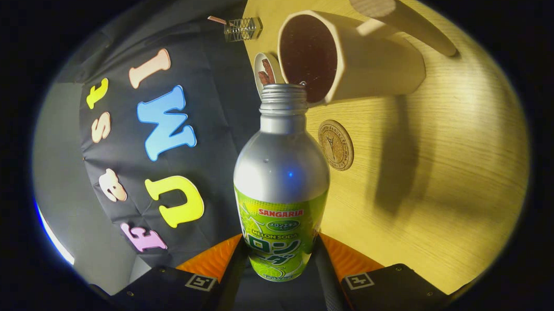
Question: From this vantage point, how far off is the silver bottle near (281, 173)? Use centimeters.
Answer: 8.4 centimetres.

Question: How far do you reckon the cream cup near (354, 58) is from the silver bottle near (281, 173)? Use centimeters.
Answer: 7.5 centimetres.

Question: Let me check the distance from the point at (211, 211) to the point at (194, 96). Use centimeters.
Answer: 65.1 centimetres.

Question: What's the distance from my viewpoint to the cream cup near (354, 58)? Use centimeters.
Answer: 6.1 centimetres.

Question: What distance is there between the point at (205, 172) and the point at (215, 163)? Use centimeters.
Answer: 7.2 centimetres.

